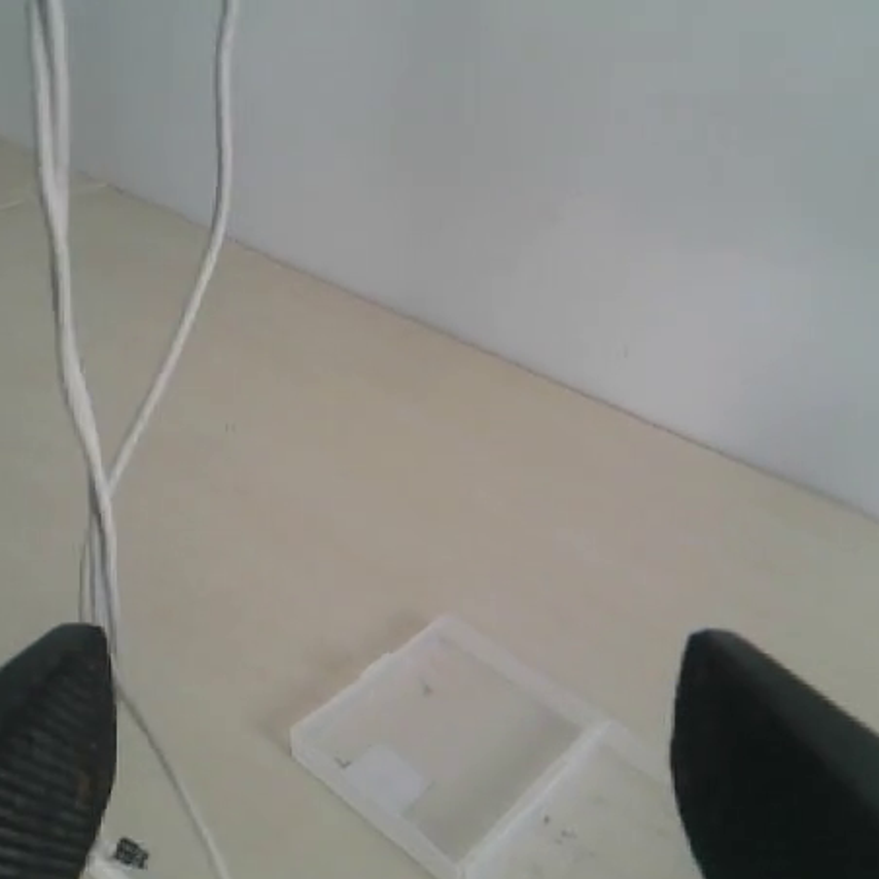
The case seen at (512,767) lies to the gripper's right.
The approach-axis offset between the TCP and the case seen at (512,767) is 23.9 centimeters.
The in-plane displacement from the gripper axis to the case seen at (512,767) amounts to 5.5 centimeters to the right and 21.2 centimeters down.
